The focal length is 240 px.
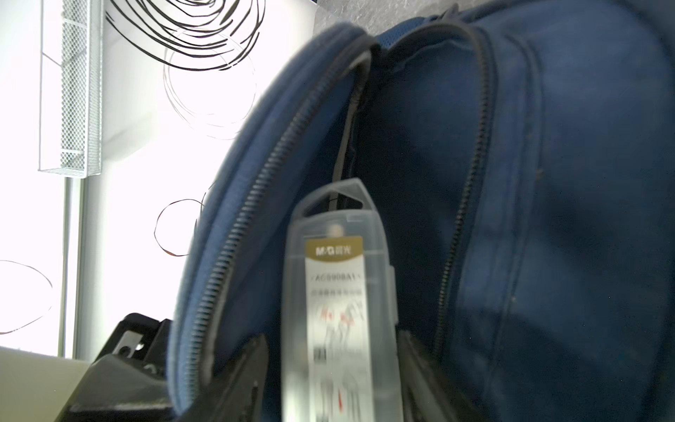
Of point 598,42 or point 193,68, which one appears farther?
point 193,68

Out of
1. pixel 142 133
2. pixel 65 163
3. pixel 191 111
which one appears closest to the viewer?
pixel 65 163

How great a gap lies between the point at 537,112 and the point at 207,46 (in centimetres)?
60.3

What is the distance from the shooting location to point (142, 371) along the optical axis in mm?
102

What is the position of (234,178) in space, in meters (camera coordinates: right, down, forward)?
(-0.026, -0.008, 0.064)

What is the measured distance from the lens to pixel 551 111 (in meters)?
0.08

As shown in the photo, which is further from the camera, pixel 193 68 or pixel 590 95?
pixel 193 68

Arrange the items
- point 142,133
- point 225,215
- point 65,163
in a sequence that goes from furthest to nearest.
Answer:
point 142,133 > point 65,163 > point 225,215

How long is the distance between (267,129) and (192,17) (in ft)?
1.94

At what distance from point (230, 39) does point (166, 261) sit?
47.9cm

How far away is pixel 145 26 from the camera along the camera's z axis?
17.29 inches

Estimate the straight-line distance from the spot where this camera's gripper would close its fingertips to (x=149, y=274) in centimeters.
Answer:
57.4

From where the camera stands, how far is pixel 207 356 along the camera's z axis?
0.07 meters

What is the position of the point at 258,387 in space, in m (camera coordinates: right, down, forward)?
(-0.025, 0.060, 0.084)

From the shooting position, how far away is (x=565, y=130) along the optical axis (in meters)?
0.07

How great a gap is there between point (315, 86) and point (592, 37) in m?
0.09

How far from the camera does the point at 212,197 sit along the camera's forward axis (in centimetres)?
6.5

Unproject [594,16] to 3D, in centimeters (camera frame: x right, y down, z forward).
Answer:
(8.6, -5.8, 7.7)

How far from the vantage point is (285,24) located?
1.845 feet

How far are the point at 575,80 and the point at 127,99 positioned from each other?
1.995 ft

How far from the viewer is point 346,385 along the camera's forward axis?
83mm

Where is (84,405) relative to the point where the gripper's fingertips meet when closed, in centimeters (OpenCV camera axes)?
(-9.9, 2.4, 0.1)

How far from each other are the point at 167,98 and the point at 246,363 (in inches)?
22.09

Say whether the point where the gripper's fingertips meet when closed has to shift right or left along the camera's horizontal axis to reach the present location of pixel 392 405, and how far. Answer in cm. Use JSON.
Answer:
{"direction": "right", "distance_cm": 2.3}

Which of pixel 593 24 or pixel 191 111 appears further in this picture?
pixel 191 111

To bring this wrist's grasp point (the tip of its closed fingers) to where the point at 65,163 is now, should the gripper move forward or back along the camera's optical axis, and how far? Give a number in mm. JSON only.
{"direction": "forward", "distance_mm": 285}

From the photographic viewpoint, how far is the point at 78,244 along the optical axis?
432mm
